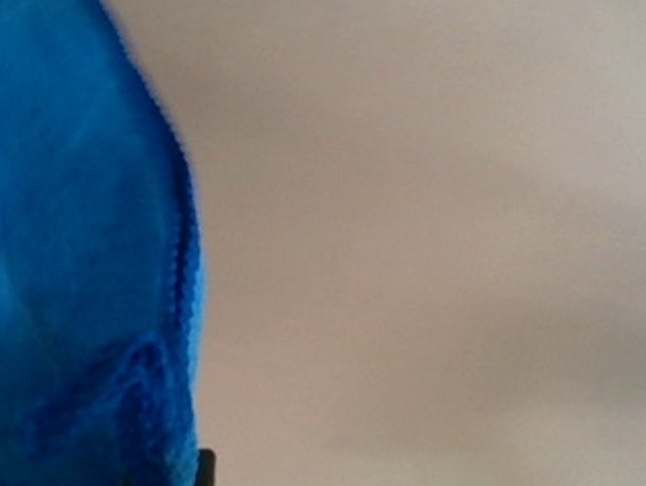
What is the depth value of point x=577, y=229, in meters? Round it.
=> 0.71
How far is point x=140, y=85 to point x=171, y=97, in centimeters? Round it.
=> 20
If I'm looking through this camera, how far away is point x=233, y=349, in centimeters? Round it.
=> 58
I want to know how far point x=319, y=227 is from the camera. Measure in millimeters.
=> 551
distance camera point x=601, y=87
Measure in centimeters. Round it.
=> 62
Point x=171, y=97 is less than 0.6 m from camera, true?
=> Yes.
